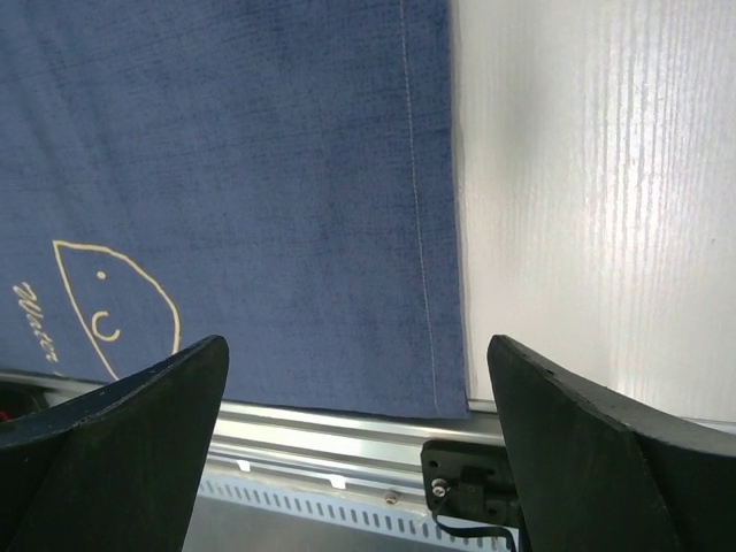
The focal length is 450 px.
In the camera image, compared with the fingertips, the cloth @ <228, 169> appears higher.
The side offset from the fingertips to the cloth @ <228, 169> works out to 8.2 cm to the left.
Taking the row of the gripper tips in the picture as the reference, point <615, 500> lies below it.
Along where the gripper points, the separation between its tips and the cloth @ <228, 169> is 15.1 cm.
